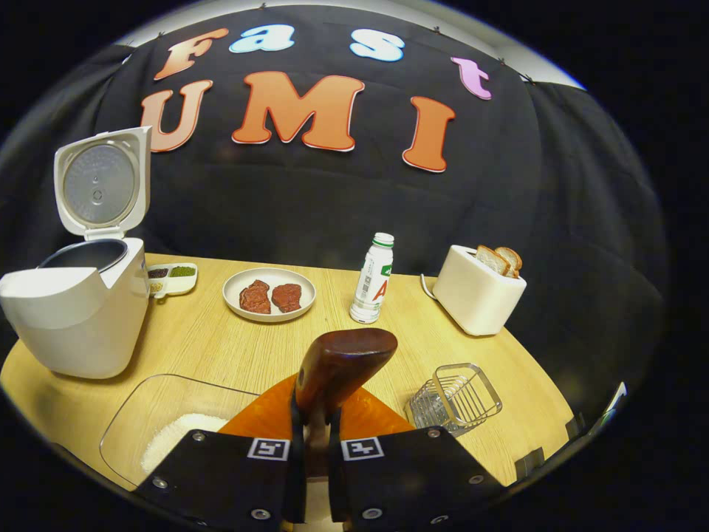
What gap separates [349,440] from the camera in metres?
0.066

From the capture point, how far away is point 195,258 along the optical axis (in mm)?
609

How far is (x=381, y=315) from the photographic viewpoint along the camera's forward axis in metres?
0.521

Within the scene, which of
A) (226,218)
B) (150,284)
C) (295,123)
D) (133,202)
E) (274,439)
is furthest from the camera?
(226,218)

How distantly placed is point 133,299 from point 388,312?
1.700 feet

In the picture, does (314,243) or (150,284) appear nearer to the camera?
(150,284)

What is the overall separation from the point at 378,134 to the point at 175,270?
0.739 metres

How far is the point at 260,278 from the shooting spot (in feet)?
1.844

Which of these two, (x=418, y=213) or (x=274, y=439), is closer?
(x=274, y=439)

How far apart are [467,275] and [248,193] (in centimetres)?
65.7

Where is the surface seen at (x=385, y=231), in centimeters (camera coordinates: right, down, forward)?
(10.5, -12.9, 78.2)

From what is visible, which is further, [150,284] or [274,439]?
[150,284]

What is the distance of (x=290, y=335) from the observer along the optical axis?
0.402 m

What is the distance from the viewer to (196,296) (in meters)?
0.442

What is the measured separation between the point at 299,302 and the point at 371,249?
0.671 feet

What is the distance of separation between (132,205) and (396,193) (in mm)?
713

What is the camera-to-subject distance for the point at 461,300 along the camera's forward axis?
0.510m

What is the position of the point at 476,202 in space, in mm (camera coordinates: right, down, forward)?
(470, -265, 783)

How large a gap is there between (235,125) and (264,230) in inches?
15.79

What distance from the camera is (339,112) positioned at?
0.562 metres

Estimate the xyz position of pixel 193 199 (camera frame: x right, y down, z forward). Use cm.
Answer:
(-51.1, -25.6, 61.1)

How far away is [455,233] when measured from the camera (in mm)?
831

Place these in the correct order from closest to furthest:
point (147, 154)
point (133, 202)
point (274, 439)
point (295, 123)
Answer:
point (274, 439) < point (147, 154) < point (133, 202) < point (295, 123)
